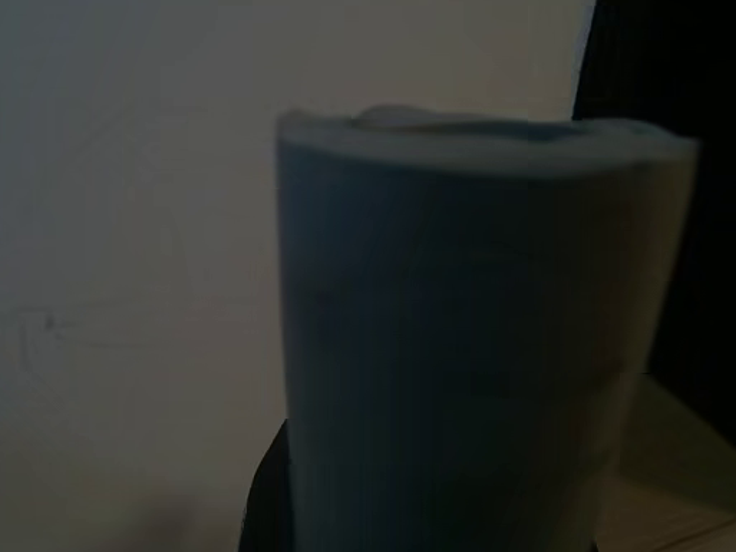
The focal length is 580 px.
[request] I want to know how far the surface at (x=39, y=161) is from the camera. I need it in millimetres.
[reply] 198 millimetres
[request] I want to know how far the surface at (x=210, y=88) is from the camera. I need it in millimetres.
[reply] 207 millimetres
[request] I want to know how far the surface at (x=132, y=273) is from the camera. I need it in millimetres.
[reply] 230 millimetres
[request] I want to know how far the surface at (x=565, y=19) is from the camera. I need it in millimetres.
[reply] 234 millimetres
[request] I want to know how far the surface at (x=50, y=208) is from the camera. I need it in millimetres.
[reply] 207 millimetres
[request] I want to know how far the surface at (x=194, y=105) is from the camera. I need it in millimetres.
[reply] 208 millimetres
